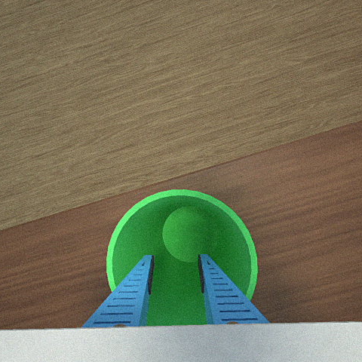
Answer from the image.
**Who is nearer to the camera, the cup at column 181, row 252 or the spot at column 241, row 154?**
cup at column 181, row 252

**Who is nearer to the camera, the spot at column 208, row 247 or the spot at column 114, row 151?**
spot at column 208, row 247

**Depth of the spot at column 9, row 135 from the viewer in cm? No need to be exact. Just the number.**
118

